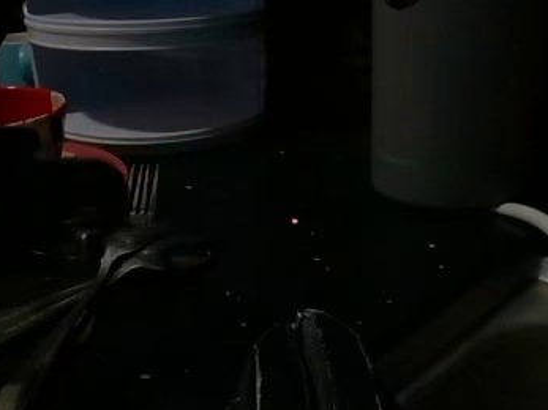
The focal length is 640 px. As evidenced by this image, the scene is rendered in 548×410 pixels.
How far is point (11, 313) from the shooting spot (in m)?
0.331

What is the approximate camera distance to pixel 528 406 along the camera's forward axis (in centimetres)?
38.4

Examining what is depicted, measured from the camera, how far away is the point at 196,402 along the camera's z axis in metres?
0.277

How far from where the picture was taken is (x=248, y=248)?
1.333 ft

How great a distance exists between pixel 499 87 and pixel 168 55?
0.276 metres

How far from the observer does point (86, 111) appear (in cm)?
58.0

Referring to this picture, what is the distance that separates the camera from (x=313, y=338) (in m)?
0.091

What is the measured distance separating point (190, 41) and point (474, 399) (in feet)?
1.179

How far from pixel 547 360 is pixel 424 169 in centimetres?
14.6

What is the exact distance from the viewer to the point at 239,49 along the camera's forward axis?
0.581m

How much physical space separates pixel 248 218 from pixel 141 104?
0.187 metres

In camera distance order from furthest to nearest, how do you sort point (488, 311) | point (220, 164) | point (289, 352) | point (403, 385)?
1. point (220, 164)
2. point (488, 311)
3. point (403, 385)
4. point (289, 352)

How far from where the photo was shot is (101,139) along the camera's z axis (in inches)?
22.37

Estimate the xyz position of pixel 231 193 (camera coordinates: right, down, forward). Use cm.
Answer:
(-3.3, -0.9, 48.8)

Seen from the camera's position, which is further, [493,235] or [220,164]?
[220,164]

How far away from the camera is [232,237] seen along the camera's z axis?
1.384 ft

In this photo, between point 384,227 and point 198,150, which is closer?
point 384,227

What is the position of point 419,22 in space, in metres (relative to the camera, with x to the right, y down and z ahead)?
(0.090, -0.114, 0.409)

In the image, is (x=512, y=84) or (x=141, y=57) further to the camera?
(x=141, y=57)

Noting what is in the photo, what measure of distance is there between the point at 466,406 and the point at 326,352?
0.315m

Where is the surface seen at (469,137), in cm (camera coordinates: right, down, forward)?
(12.8, -4.4, 42.7)

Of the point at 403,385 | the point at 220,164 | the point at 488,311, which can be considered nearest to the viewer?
the point at 403,385

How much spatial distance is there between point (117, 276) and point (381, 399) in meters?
0.303
